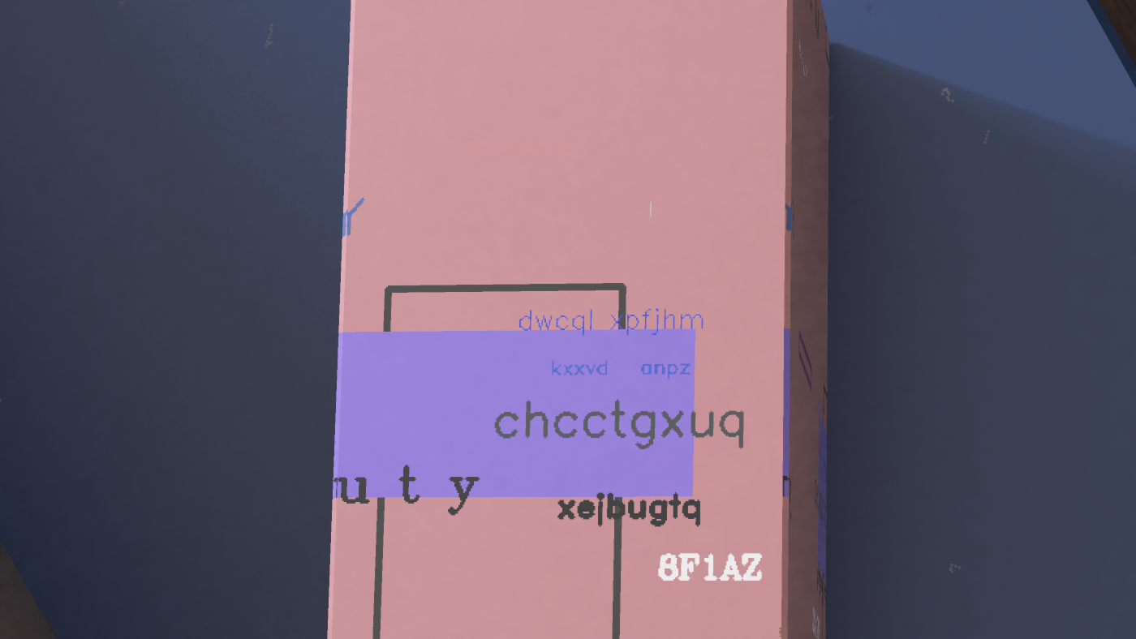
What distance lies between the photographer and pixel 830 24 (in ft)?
1.98

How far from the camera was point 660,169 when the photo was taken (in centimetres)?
52.0

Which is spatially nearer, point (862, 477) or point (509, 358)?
point (509, 358)

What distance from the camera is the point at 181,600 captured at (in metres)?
0.59

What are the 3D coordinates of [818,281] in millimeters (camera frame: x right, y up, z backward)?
(39, 6, -570)

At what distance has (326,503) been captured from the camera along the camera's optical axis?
1.954ft

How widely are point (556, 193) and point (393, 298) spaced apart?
0.03 meters

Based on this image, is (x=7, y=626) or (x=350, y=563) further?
(x=7, y=626)

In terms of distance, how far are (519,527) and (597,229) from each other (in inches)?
1.75

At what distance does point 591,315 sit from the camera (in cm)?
51.6

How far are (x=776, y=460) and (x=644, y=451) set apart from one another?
0.02m

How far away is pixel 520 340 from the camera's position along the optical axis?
517 mm

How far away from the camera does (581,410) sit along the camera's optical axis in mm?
513

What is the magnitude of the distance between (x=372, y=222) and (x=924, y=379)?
0.11 metres

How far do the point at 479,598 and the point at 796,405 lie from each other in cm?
5.4

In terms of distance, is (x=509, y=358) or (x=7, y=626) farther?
(x=7, y=626)

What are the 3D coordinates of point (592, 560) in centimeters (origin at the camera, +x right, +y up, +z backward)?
(0.3, -3.4, -50.8)

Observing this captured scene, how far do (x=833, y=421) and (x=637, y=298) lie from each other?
0.08 metres

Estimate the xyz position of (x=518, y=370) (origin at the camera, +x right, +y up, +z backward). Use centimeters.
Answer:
(-0.7, -0.7, -51.6)

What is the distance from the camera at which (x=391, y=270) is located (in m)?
0.52

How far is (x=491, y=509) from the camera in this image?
0.51m
